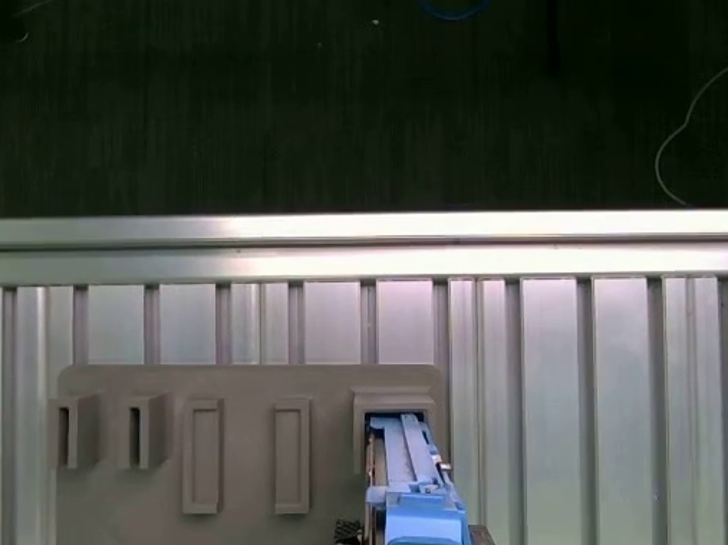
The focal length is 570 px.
Query: Between the spot at 612,26 and the spot at 616,244, what's closest to the camera?
Result: the spot at 616,244
Query: From the spot at 612,26, how far is the spot at 625,82? Measure in cm.
Result: about 12.0 cm
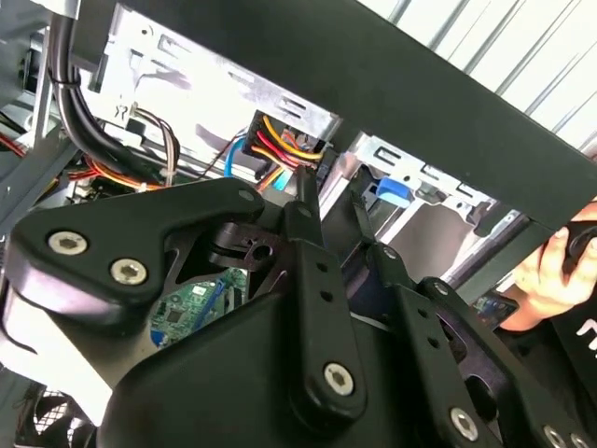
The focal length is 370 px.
Query: Between the spot at 69,93 and the spot at 332,48, what's closest to the camera?
Result: the spot at 332,48
Query: From the spot at 206,314, how far is the spot at 544,405? Measure in cm.
Result: about 37.6 cm
